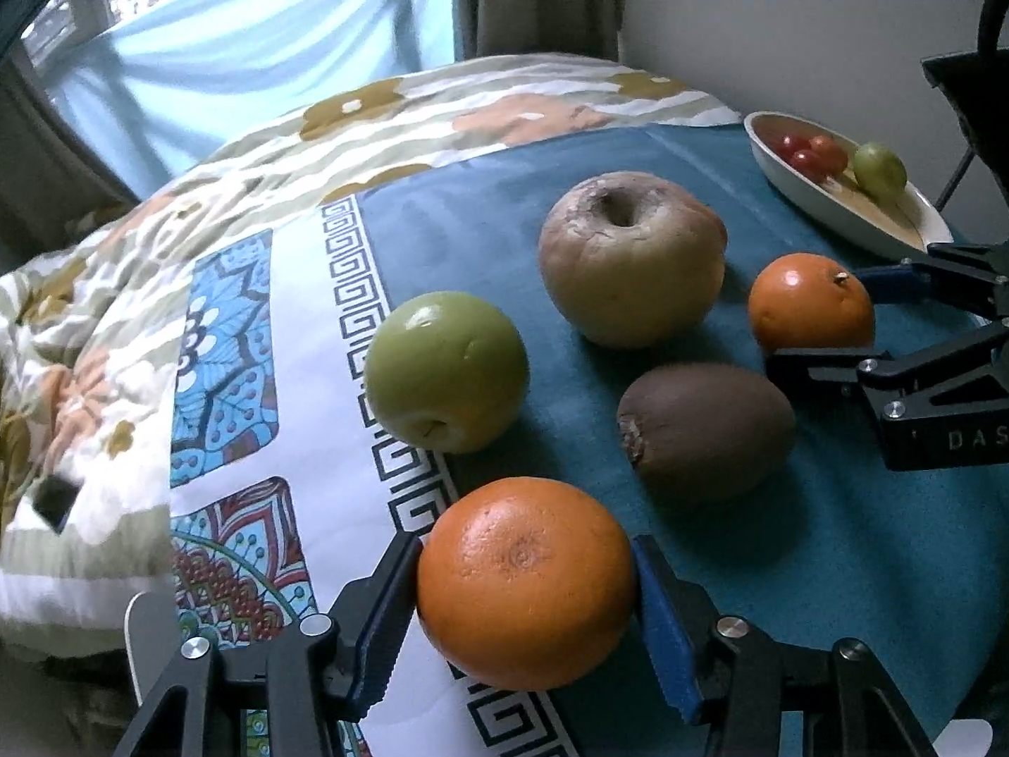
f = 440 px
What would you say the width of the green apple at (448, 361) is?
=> 5.1 cm.
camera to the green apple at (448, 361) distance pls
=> 12.2 cm.
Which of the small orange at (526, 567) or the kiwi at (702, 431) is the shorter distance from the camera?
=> The small orange.
